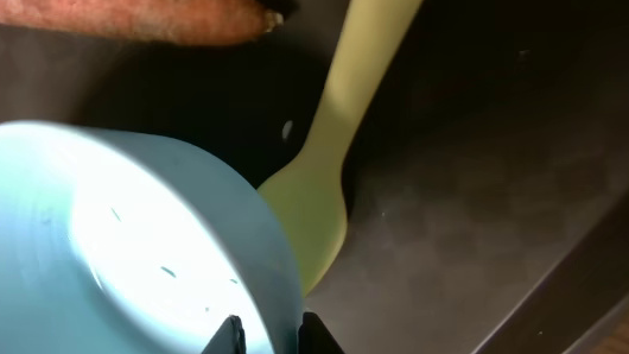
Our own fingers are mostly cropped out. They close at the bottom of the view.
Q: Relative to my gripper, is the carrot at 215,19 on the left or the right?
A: Left
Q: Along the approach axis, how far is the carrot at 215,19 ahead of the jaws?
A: 4.4cm
